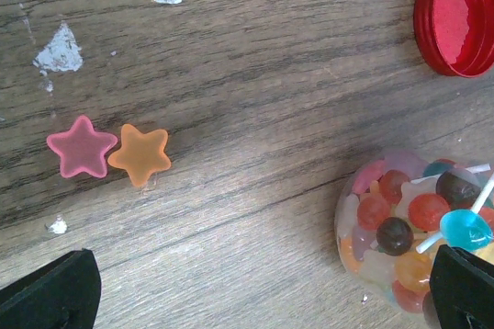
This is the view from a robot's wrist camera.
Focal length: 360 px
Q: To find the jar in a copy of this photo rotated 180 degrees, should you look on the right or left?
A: Left.
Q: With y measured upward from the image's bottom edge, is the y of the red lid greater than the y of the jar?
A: Yes.
